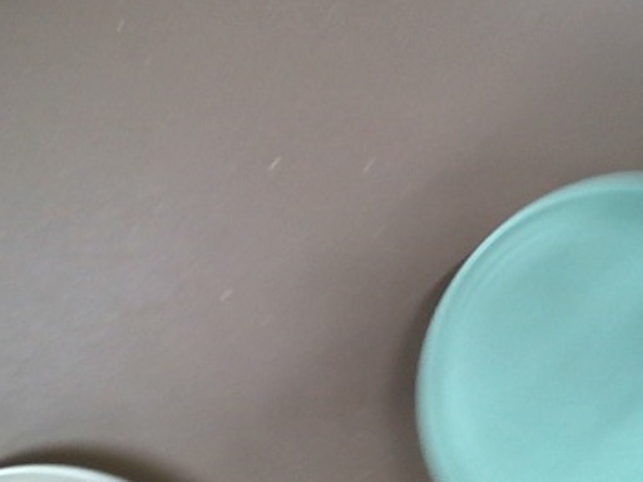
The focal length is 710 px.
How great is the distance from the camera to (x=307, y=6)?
13.93 inches

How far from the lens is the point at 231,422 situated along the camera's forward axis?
0.356 meters

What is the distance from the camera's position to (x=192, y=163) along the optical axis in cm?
35.5

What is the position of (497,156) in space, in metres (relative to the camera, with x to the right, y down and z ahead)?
(0.088, -0.042, 0.354)

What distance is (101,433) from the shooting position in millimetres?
357

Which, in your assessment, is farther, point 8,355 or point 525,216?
point 8,355

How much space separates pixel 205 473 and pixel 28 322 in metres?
0.118

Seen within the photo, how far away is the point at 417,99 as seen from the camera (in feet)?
1.161

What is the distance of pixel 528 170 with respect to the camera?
35.4 cm

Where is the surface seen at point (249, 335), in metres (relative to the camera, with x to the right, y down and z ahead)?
(-0.036, 0.048, 0.356)

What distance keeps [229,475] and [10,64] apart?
0.233m

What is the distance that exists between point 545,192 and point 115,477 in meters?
0.261

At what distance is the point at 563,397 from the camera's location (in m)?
0.348

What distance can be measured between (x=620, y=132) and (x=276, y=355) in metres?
0.206

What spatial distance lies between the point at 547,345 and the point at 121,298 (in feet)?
0.702

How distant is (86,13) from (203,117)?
77mm

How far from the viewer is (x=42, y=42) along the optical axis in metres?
0.355

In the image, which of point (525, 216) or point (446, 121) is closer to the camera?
point (525, 216)

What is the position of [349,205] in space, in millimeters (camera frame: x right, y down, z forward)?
(14, -17, 355)

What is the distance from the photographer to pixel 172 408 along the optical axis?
1.169 feet
